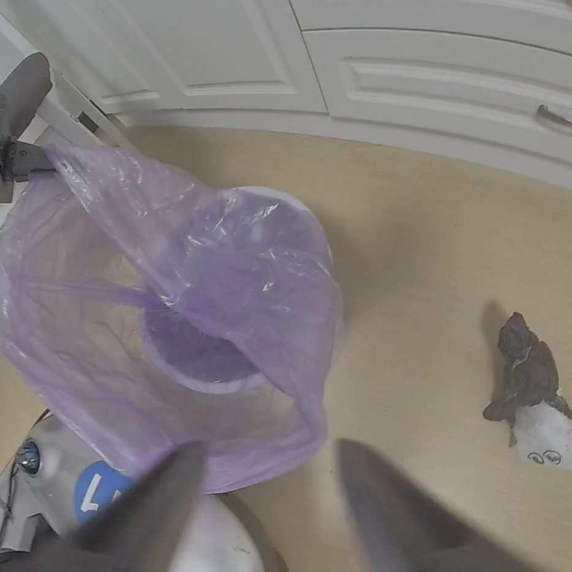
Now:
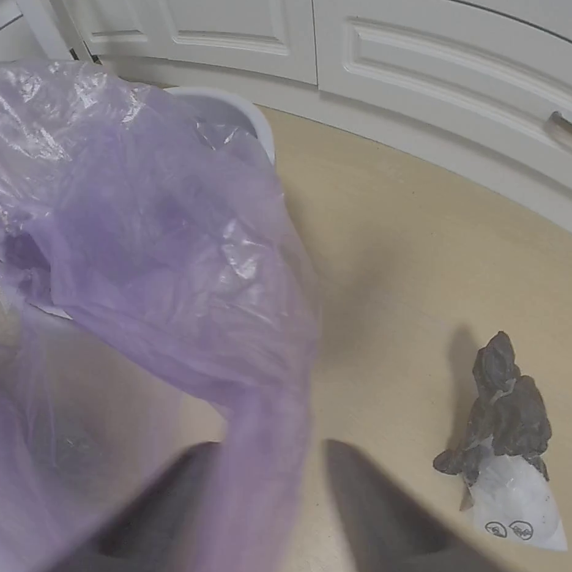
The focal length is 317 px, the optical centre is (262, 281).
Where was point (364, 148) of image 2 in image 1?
[382, 156]
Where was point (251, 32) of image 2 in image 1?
[256, 79]
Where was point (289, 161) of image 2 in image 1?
[321, 185]
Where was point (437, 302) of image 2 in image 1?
[468, 286]
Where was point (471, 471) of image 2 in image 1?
[510, 417]
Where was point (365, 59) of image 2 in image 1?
[366, 88]
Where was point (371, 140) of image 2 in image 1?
[386, 146]
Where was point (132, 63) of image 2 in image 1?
[148, 115]
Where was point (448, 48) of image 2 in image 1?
[437, 69]
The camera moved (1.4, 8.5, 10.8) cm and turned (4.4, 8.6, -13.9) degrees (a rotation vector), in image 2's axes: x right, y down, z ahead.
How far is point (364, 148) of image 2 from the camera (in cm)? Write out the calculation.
In image 1: (382, 156)
Lens distortion: too large to triangulate
Depth ~ 51.3 cm
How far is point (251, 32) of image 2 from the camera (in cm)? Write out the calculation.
In image 1: (256, 79)
Lens distortion: too large to triangulate
Depth ~ 46.1 cm
